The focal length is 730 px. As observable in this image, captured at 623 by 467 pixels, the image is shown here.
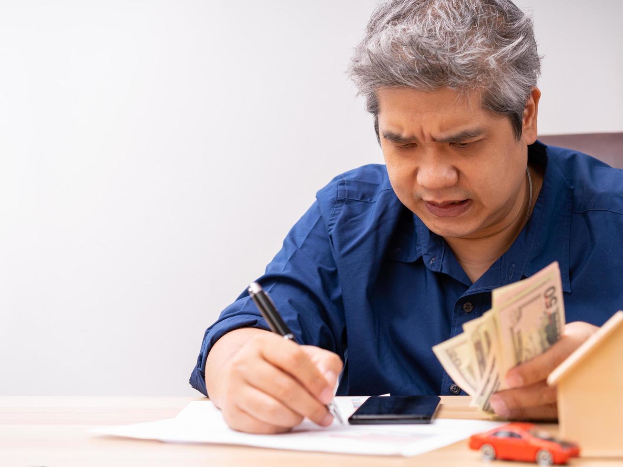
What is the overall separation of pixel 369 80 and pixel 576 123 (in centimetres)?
216

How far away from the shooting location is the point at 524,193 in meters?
1.31

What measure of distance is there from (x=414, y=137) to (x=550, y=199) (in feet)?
1.11

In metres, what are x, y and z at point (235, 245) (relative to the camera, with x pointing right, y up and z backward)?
(-0.30, -0.05, -2.91)

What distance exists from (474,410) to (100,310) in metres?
2.26

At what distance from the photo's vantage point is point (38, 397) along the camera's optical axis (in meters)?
1.04

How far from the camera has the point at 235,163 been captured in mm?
2890

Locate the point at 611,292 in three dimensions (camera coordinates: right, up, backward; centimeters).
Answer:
(48, -10, -116)

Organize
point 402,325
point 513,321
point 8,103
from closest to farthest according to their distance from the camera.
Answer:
point 513,321
point 402,325
point 8,103

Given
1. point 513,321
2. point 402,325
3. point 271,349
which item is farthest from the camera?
point 402,325

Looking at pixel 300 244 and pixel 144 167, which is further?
pixel 144 167

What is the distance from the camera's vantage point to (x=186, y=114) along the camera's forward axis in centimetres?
286

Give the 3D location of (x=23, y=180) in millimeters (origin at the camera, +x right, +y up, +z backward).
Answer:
(-1110, 205, -2840)

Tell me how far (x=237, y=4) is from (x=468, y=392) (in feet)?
7.94

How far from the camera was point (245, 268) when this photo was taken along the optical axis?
2922 millimetres

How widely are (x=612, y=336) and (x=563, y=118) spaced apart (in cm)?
256

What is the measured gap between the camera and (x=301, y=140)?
9.56 ft

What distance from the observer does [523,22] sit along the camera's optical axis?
113 cm

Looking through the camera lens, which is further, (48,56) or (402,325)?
(48,56)

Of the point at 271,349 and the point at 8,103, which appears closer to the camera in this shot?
the point at 271,349

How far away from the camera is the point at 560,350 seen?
0.72 m

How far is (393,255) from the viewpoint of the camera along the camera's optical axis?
4.20 ft

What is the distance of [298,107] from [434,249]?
176 cm
